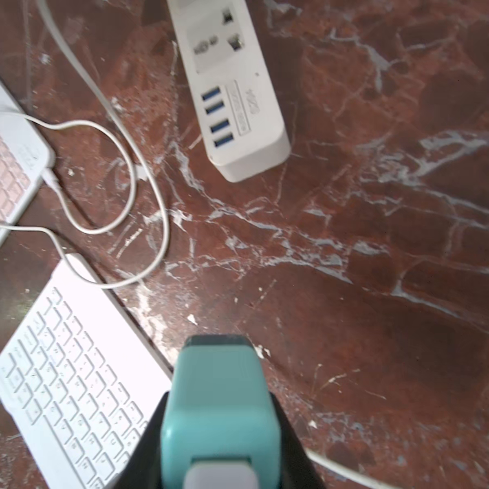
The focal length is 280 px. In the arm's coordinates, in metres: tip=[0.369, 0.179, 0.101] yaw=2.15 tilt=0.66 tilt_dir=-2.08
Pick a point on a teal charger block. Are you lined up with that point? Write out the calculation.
Teal charger block: at (221, 423)
Going straight down, the gripper lands at: (266, 344)
Offset right in the image ≈ 0.013 m, after correcting for the viewing angle (in raw pixels, the point is left of the landing spot)
Offset up in the image ≈ 0.011 m, after correcting for the viewing angle (in raw pixels, the point is below the landing spot)
Image right, in the arm's axes = (cos(yaw), sin(yaw)) = (cos(2.15), sin(2.15)) = (-0.547, 0.837)
Image up, in the arm's axes = (-sin(yaw), cos(yaw)) = (-0.837, -0.547)
Move = offset right × image right + offset up × image up = 0.013 × (-0.547, 0.837) + 0.011 × (-0.837, -0.547) = (-0.016, 0.005) m
New position = tip + move = (0.369, 0.179) + (-0.016, 0.005) = (0.353, 0.184) m
Length of the move = √((-0.016)² + 0.005²) = 0.017 m
Lined up (within 0.02 m)? 0.017 < 0.02, so yes
